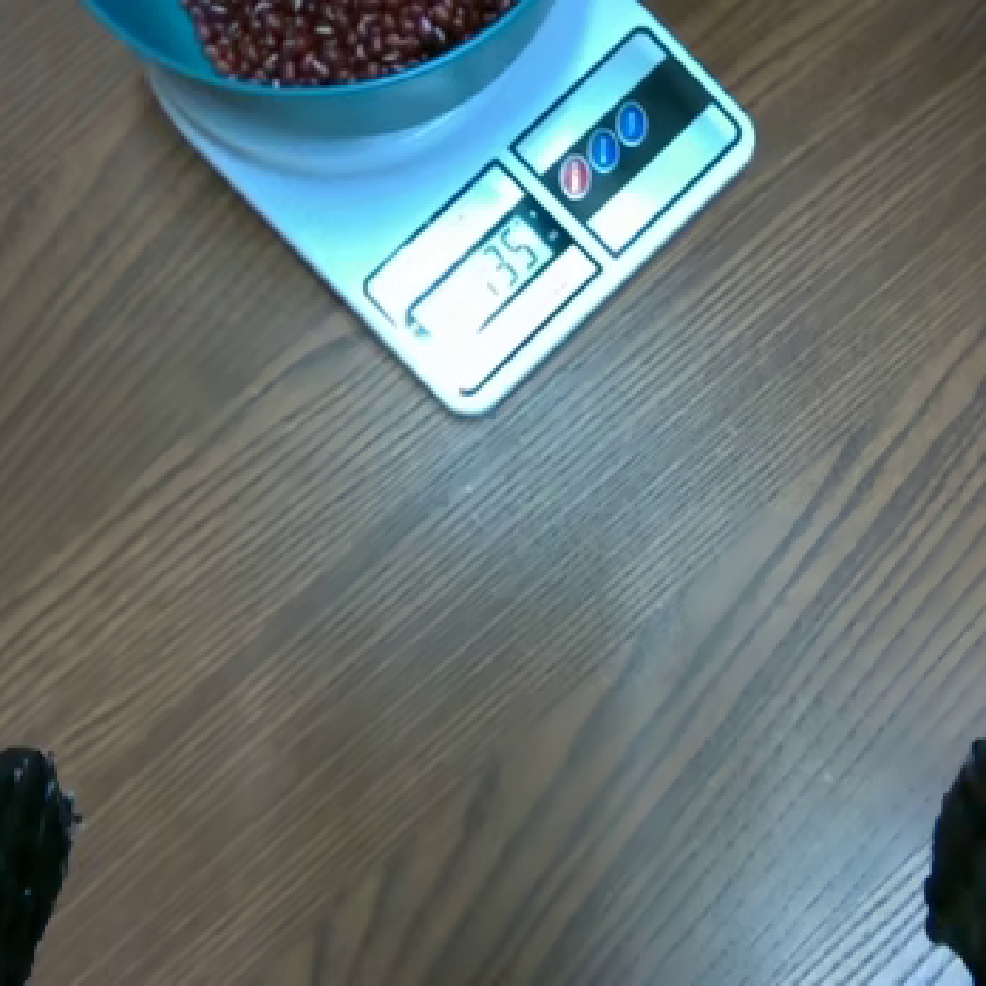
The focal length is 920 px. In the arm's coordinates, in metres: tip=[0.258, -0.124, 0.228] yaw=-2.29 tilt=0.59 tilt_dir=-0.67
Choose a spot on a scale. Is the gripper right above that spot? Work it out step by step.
Scale: pixel (474, 222)
Going straight down, the gripper lands at: (531, 663)
Error right in the image ~ -0.022 m
Error up in the image ~ 0.155 m
Image right, in the arm's axes = (cos(yaw), sin(yaw)) = (cos(-2.29), sin(-2.29)) = (-0.659, -0.752)
Image up, in the arm's axes = (-sin(yaw), cos(yaw)) = (0.752, -0.659)
Move = error right * image right + error up * image up = -0.022 * (-0.659, -0.752) + 0.155 * (0.752, -0.659) = (0.131, -0.086) m
Goal = tip + move = (0.258, -0.124) + (0.131, -0.086) = (0.389, -0.210) m
Length of the move = sqrt(0.131**2 + (-0.086)**2) = 0.157 m
Lined up (within 0.02 m)? 0.157 >= 0.02, so no
